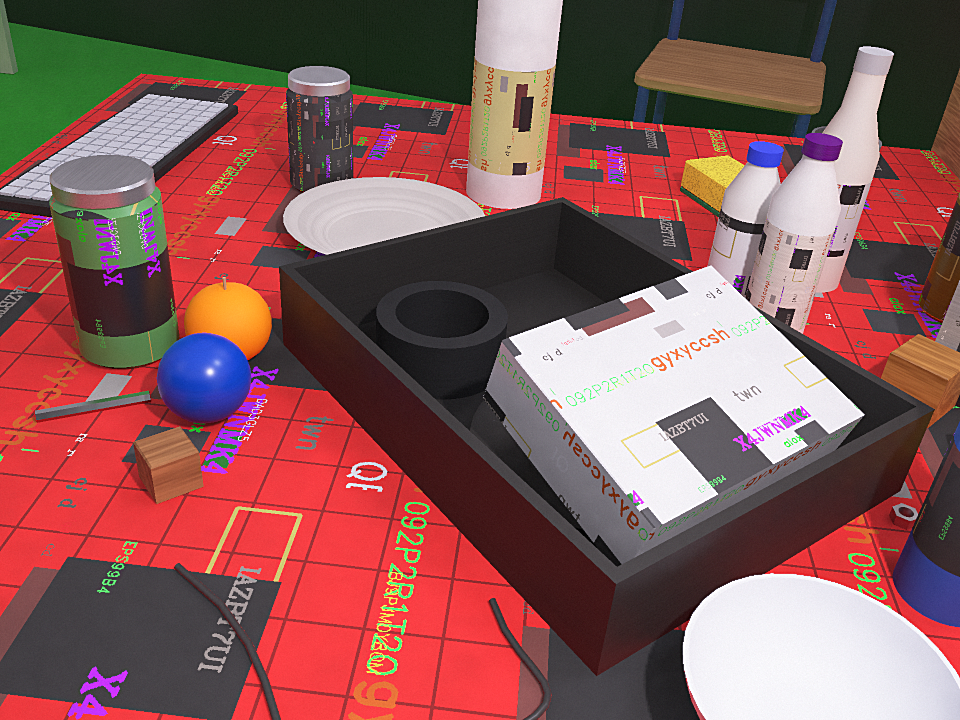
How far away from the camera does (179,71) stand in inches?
136.59

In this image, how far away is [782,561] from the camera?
60.9cm

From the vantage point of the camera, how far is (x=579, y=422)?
1.869ft

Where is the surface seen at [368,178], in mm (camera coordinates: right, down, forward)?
(-125, -203, 1035)

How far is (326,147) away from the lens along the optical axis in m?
1.01

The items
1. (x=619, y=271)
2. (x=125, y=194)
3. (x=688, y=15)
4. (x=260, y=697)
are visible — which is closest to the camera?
(x=260, y=697)

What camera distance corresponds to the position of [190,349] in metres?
0.66

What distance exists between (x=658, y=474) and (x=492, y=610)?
13.0 cm

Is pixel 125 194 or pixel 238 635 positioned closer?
pixel 238 635

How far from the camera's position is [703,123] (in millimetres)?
3120

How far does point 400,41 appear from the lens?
332.9cm

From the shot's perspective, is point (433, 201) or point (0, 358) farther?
point (433, 201)

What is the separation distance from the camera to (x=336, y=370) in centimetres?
70.9

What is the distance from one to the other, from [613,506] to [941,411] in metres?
0.36

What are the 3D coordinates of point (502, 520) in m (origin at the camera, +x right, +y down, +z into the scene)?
(0.014, 0.098, 0.564)

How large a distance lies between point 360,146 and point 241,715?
83.0 centimetres

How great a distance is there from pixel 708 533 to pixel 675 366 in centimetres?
13.7

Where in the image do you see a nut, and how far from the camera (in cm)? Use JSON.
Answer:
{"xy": [903, 516], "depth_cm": 64.5}
